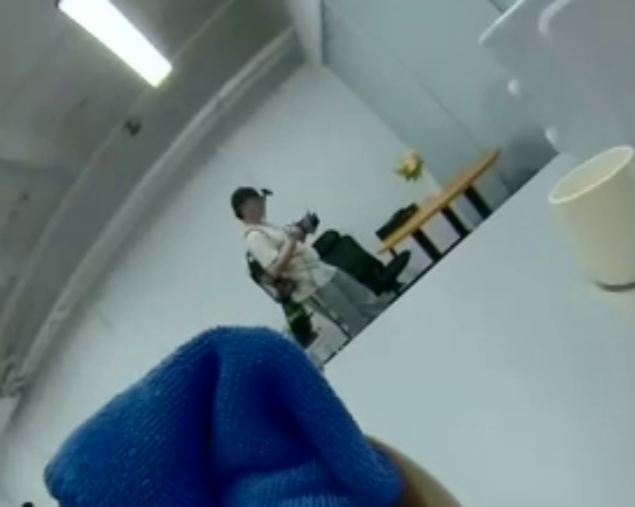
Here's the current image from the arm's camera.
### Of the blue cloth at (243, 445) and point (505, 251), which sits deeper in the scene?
Point (505, 251).

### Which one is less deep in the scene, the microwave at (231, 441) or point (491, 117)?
Not in the image.

